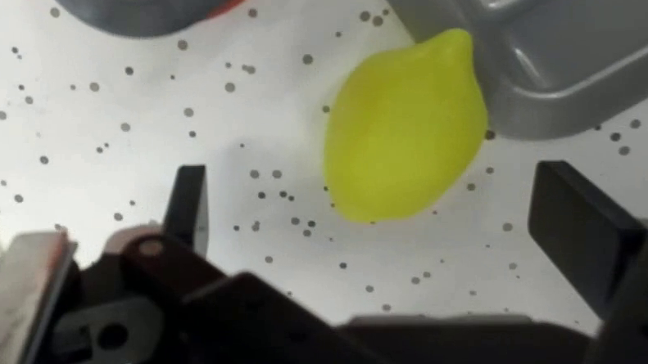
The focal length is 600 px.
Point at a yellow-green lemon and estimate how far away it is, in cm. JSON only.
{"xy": [407, 129], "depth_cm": 15.0}
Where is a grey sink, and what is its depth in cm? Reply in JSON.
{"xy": [600, 27], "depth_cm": 17.2}
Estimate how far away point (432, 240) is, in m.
0.203
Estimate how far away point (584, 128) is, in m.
0.178
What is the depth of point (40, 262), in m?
0.106
